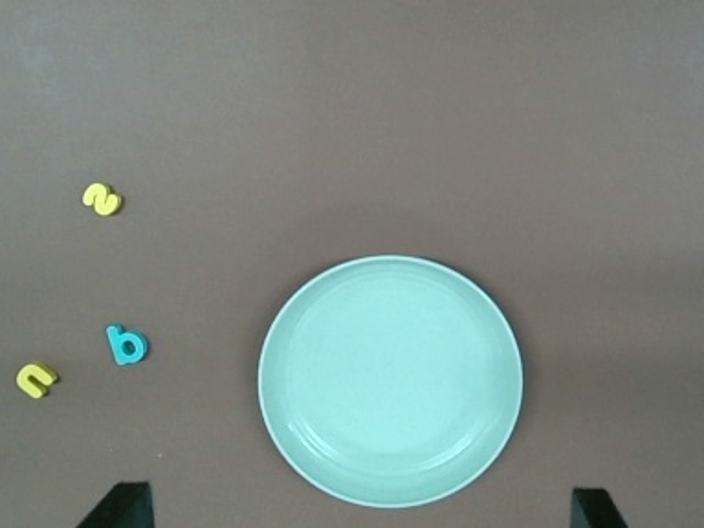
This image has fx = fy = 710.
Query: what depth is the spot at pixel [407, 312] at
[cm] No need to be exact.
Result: 54 centimetres
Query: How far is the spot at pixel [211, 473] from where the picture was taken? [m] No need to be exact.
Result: 0.58 metres
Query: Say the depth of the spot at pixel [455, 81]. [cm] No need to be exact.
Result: 51 centimetres
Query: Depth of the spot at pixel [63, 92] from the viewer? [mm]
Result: 541 millimetres
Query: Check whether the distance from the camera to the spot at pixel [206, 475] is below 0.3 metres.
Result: No
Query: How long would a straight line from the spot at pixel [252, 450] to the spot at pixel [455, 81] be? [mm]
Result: 328 millimetres
